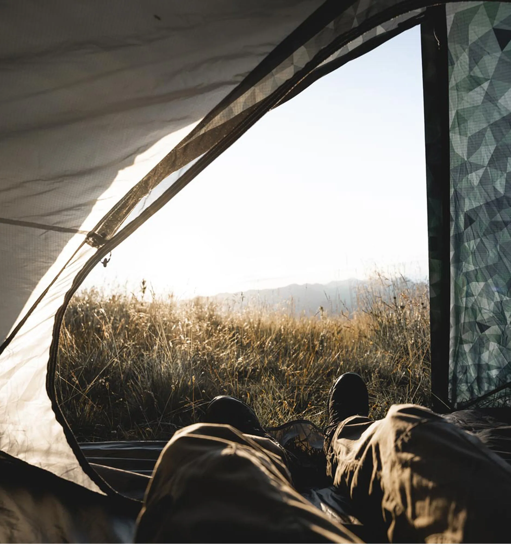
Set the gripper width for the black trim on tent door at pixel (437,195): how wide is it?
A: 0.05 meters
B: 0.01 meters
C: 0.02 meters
A
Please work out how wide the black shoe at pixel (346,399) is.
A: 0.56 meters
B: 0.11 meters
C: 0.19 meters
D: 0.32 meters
B
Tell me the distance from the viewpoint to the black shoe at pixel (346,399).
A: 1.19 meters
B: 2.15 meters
A
